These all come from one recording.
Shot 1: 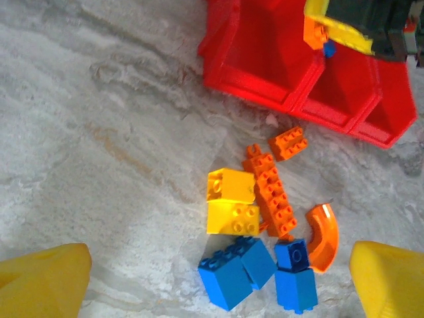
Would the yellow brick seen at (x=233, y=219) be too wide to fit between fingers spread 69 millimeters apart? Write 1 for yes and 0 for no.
0

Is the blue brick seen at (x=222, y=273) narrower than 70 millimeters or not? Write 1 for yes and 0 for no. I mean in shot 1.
1

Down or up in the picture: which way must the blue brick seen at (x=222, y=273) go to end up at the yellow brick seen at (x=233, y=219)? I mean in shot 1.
Up

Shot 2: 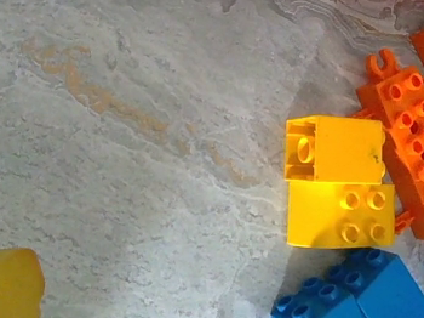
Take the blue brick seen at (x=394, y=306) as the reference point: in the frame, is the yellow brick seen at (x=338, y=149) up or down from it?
Up

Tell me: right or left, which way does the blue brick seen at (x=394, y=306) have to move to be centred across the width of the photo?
Left

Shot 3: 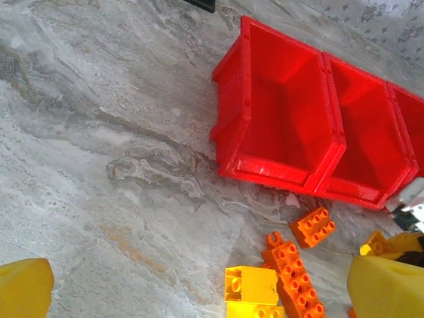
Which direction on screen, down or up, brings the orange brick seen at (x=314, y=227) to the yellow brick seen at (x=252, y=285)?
Down

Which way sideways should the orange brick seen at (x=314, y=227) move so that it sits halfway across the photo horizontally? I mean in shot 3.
Left

